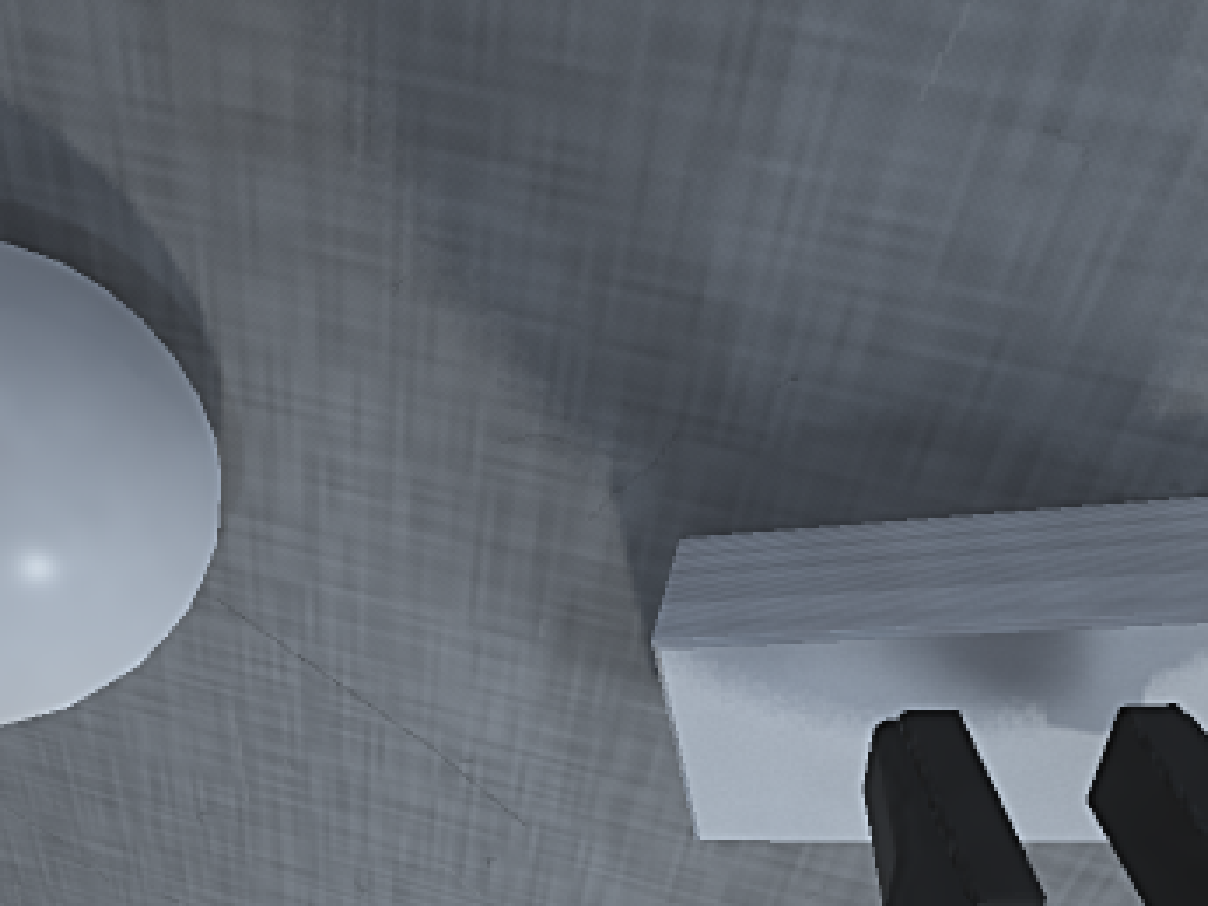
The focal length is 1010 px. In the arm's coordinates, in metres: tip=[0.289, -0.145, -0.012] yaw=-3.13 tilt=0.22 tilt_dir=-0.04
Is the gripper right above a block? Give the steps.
Block: at (1027, 655)
Where the gripper would land: (1011, 693)
Error right in the image ≈ 0.001 m
Error up in the image ≈ 0.006 m
Image right, in the arm's axes = (cos(yaw), sin(yaw)) = (cos(-3.13), sin(-3.13)) = (-1.000, -0.012)
Image up, in the arm's axes = (-sin(yaw), cos(yaw)) = (0.012, -1.000)
Move = error right × image right + error up × image up = 0.001 × (-1.000, -0.012) + 0.006 × (0.012, -1.000) = (-0.001, -0.006) m
Target = tip + move = (0.289, -0.145) + (-0.001, -0.006) = (0.288, -0.151) m
Distance to move = √((-0.001)² + (-0.006)²) = 0.006 m
Lined up (within 0.02 m)? 0.006 < 0.02, so yes
